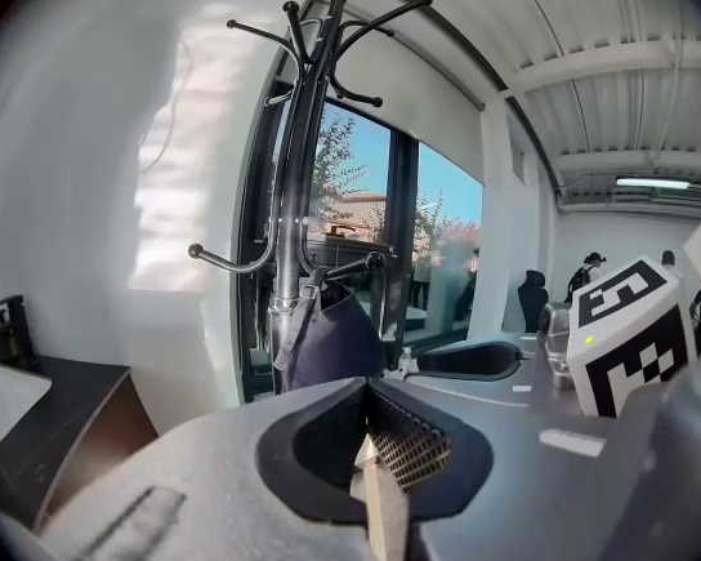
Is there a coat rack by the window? Yes, there is.
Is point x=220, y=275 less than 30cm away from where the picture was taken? no
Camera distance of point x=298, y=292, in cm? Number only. 26.0
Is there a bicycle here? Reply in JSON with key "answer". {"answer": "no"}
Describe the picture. A fisheye view of a bright white room shows a black coat rack with a dark bag hanging near a window, a grey surface with black-lined openings, a white block with black-and-white markers, and people in the background.
